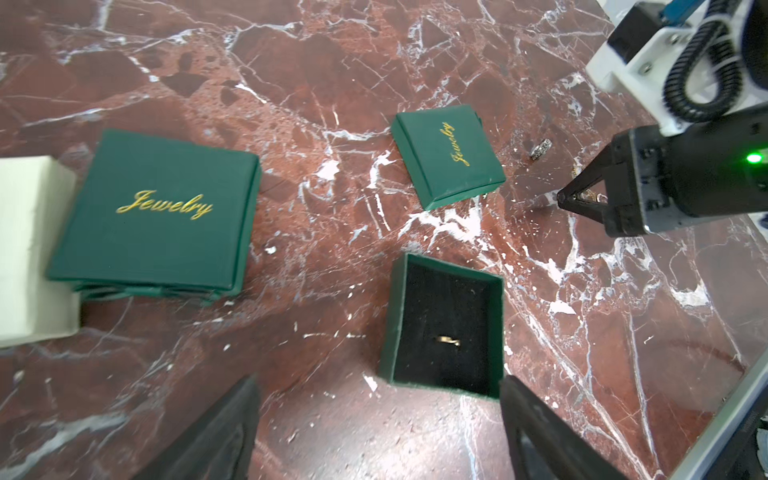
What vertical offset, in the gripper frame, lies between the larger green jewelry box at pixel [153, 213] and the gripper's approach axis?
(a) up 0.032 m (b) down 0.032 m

a

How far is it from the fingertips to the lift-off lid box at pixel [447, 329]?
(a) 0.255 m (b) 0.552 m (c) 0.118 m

c

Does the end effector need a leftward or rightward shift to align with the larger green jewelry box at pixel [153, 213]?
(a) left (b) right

a

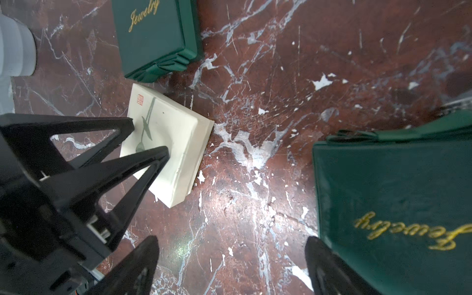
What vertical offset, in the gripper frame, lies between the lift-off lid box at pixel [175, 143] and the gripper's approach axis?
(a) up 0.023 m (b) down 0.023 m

a

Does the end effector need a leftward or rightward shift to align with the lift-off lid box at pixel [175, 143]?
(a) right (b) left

b

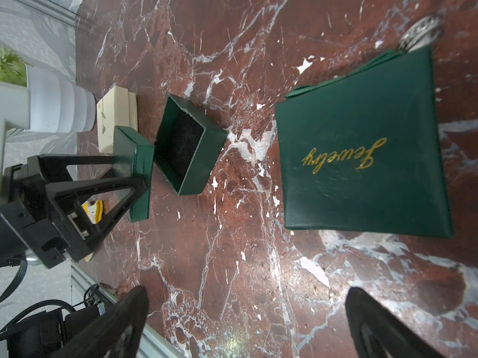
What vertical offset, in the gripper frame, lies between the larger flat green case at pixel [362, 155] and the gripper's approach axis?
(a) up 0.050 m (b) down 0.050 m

a

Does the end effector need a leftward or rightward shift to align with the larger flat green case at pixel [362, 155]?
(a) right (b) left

a

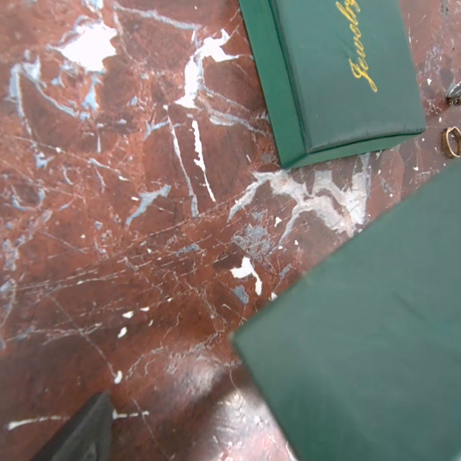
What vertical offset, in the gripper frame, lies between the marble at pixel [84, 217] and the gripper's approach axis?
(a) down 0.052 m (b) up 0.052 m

b

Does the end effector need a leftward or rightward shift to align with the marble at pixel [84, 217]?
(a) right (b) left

b

